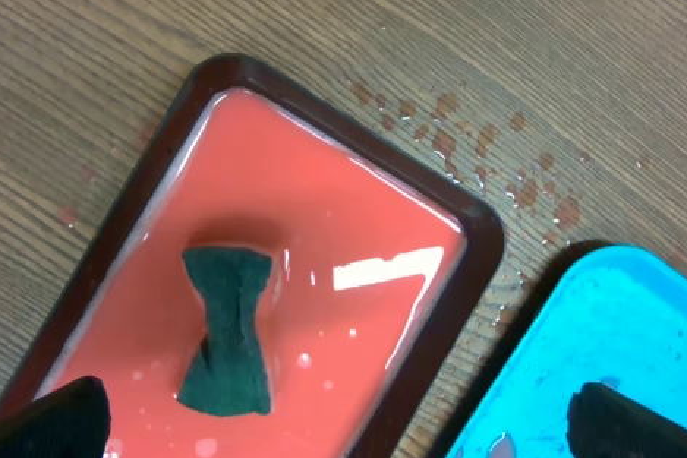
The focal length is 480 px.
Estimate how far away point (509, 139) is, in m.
0.30
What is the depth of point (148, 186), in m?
0.26
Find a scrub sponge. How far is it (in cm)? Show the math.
Position in the image: (226, 389)
Endpoints: (223, 416), (225, 248)
Size in pixels = sqrt((225 - 223)^2 + (416 - 248)^2) = 168 px
Actual size ≈ 8.9 cm
Distance = focal length * actual size / size in pixels = 480 * 8.9 / 168 = 25.4 cm
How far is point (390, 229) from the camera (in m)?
0.29
